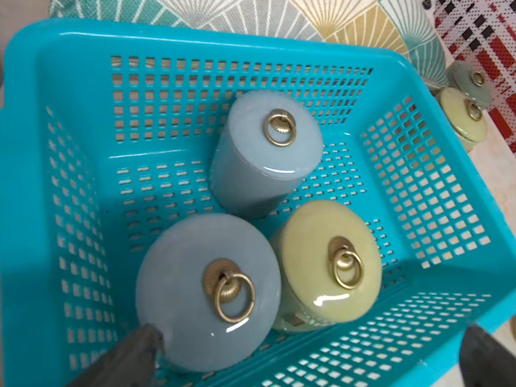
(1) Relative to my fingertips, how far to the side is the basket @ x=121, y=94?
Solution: 13.5 cm to the left
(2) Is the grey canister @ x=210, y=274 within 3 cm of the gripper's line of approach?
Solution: no
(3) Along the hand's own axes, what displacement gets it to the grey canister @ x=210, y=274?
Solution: 5.0 cm to the left, 3.9 cm down, 6.6 cm forward
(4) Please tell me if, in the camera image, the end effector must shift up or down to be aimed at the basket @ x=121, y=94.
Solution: up
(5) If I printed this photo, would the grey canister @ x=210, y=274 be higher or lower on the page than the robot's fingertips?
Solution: higher
